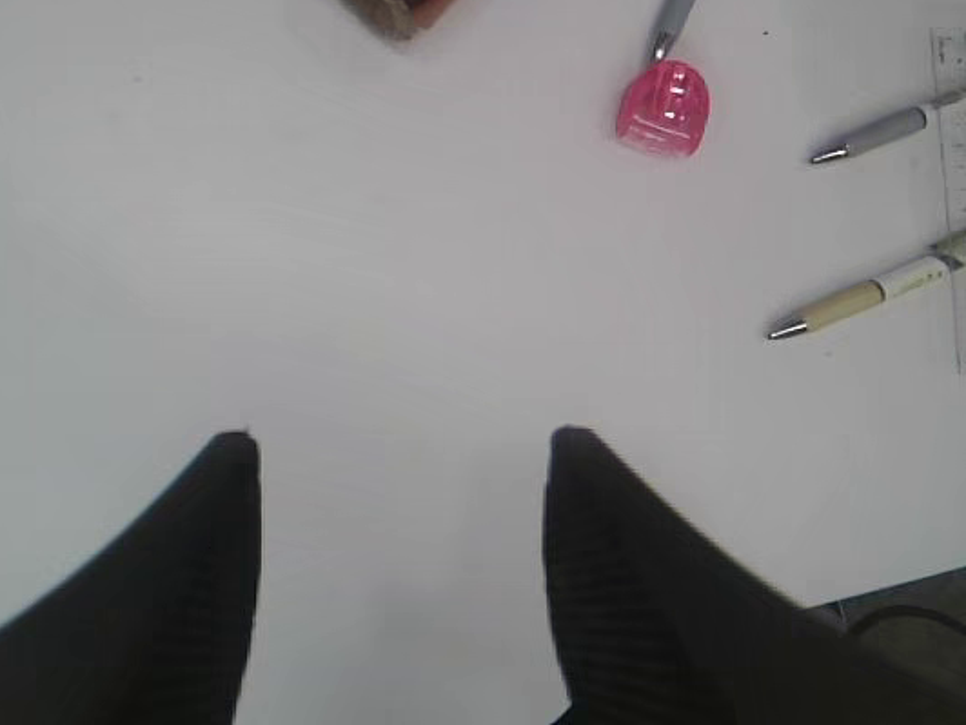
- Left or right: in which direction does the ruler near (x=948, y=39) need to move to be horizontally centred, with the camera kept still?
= left
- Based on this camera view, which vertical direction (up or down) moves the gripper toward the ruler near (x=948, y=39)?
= up
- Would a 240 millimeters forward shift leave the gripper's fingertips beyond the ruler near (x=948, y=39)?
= no
